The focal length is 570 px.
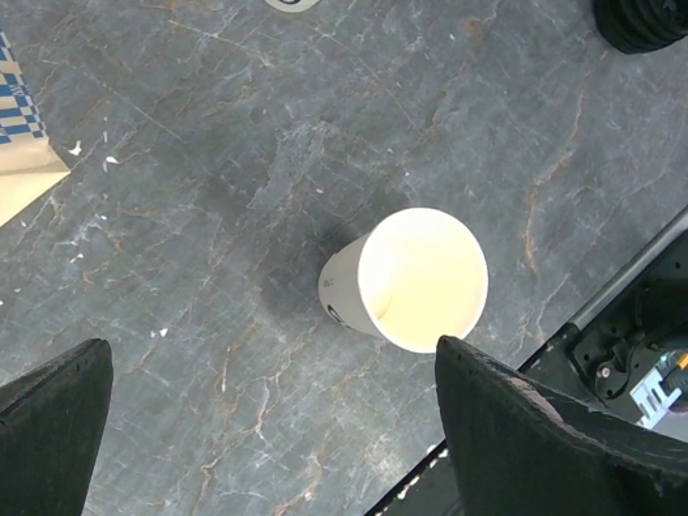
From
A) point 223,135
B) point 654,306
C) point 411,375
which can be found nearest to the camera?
point 223,135

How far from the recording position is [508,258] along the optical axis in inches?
20.17

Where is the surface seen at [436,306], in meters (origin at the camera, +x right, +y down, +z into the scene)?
(0.061, 0.033, 0.389)

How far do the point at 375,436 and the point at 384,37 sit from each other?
0.329 meters

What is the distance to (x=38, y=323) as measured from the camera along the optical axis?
36.1 cm

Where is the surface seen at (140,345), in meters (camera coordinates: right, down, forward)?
(-0.145, 0.062, 0.385)

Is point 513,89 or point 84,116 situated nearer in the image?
point 84,116

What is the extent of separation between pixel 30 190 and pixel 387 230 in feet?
0.782

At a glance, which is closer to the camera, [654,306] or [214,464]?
[214,464]

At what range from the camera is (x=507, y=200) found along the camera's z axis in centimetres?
51.8

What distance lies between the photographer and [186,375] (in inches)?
15.56

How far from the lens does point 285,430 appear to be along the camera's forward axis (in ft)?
1.375

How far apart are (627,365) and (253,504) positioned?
35.6 cm

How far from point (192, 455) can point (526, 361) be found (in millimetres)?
301

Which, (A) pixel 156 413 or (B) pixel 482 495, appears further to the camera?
(A) pixel 156 413

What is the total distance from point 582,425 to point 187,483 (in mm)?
359

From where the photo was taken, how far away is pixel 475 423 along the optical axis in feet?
0.393

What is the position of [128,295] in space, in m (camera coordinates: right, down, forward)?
(-0.154, 0.027, 0.386)

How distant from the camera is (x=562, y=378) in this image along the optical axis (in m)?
0.520

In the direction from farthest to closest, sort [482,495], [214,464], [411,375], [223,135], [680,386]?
[680,386] > [411,375] > [223,135] > [214,464] > [482,495]

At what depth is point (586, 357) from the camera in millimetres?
523

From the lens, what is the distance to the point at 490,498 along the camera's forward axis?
11.3 centimetres

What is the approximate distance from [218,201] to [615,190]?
38.0 centimetres
